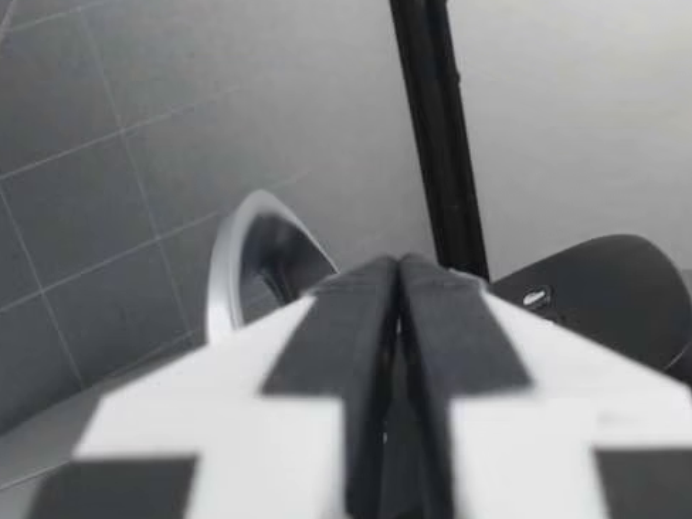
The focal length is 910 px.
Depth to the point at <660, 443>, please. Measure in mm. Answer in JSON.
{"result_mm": 61}
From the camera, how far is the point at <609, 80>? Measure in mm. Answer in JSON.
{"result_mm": 503}
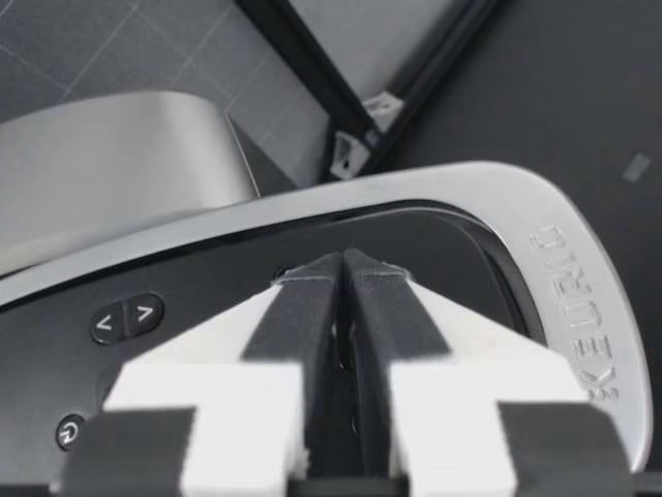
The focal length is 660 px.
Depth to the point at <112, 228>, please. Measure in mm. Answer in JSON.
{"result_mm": 196}
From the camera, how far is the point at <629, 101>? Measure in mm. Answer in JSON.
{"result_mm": 443}
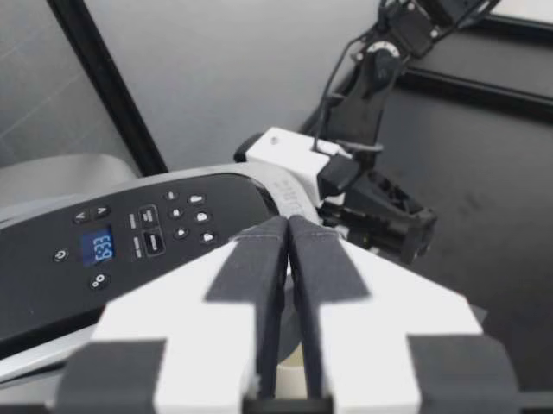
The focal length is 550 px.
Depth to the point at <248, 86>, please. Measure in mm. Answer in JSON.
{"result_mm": 643}
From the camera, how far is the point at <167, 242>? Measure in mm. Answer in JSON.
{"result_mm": 300}
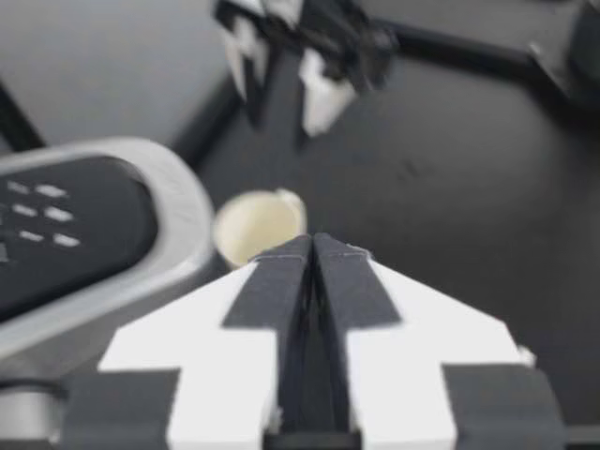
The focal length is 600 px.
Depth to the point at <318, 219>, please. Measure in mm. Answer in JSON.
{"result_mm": 601}
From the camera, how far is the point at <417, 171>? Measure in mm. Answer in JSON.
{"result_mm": 618}
